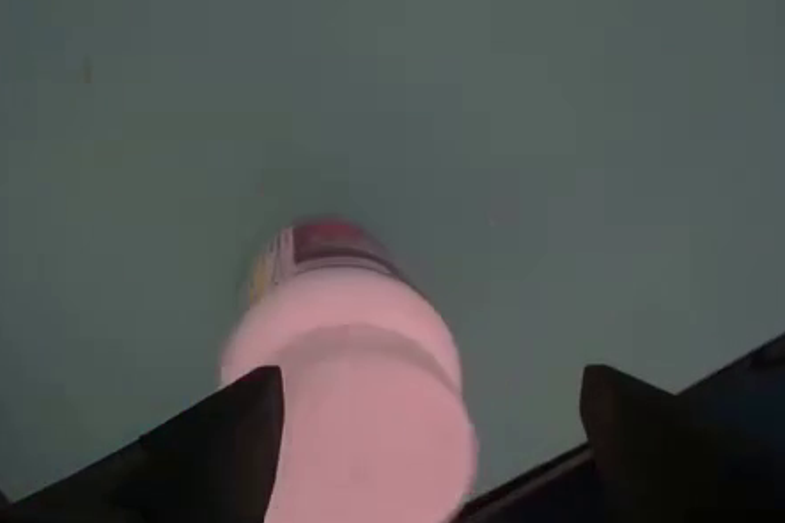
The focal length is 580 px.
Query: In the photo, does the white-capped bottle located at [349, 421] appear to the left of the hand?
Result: Yes
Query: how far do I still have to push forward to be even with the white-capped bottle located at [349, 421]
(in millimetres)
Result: It's 8 millimetres.
